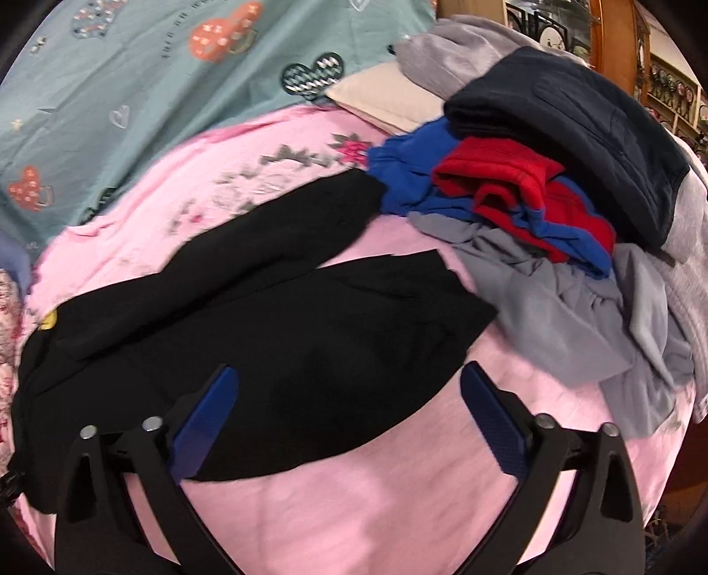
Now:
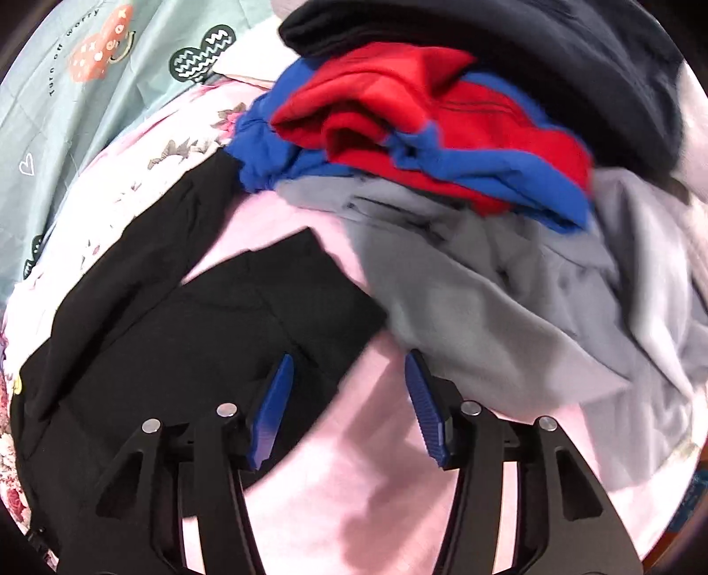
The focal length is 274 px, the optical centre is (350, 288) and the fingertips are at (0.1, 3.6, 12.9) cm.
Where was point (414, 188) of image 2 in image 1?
[518, 239]
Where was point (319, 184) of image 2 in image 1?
[446, 221]
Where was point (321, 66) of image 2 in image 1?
[464, 139]
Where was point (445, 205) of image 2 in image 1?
[528, 253]
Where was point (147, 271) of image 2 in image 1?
[293, 247]
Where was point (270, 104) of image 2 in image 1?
[412, 150]
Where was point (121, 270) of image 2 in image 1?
[258, 239]
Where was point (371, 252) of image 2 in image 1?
[480, 274]
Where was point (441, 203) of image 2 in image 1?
[527, 251]
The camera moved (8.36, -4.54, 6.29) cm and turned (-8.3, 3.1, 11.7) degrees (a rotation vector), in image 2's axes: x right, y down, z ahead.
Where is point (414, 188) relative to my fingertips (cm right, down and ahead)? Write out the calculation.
In image 1: (518, 239)
Lens distortion: too large to triangulate
Estimated depth: about 13.5 cm
Right of the camera: about 3.4 cm
Down from the camera: about -5.3 cm
From the fingertips = (right, down, depth) - fingertips = (3.4, -5.3, 13.5) - (0.1, 3.6, 12.9) = (3.3, -8.9, 0.6) cm
If I closed now, would that point be between the fingertips? no
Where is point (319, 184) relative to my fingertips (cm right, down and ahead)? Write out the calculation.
In image 1: (446, 221)
Lens distortion: too large to triangulate
Estimated depth: about 18.3 cm
Right of the camera: about -2.2 cm
Down from the camera: about -7.3 cm
From the fingertips = (right, down, depth) - fingertips = (-2.2, -7.3, 18.3) - (0.1, 3.6, 12.9) = (-2.3, -10.9, 5.4) cm
If I closed now, would that point be between the fingertips? no
